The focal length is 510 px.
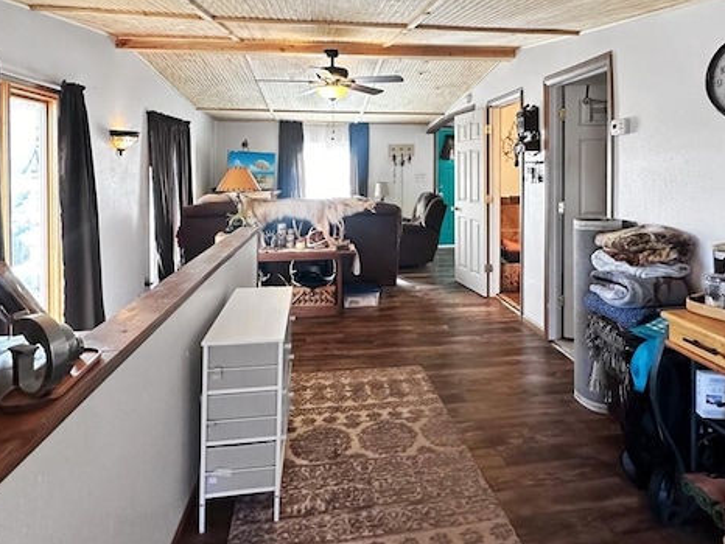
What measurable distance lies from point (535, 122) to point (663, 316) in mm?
2393

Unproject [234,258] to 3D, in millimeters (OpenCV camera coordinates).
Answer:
(-763, -90, 3125)

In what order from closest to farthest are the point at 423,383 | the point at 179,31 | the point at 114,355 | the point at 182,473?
the point at 114,355
the point at 182,473
the point at 423,383
the point at 179,31

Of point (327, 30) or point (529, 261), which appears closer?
point (327, 30)

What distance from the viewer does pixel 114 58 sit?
445 centimetres

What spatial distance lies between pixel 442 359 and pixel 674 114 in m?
2.20

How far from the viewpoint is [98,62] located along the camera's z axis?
4.15 metres

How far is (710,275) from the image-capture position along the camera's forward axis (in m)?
2.05

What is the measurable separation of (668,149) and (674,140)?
0.06m

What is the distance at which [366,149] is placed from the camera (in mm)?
9443

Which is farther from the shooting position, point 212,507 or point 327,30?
point 327,30

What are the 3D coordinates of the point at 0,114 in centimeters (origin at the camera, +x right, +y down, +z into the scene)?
(-217, -97, 318)

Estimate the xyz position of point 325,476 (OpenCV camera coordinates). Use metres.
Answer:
(-0.16, 0.91, 2.38)

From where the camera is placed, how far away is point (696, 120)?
92.5 inches

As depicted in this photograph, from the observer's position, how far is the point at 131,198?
5.09 m

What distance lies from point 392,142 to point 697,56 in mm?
7428

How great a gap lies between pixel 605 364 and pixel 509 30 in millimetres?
2371

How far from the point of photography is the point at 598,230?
2888 millimetres

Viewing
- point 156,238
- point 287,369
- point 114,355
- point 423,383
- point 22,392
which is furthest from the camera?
point 156,238

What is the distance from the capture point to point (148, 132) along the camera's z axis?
5.51 meters

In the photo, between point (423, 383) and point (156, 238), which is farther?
point (156, 238)

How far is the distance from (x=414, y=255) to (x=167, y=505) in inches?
222

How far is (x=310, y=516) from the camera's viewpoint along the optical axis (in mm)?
2128
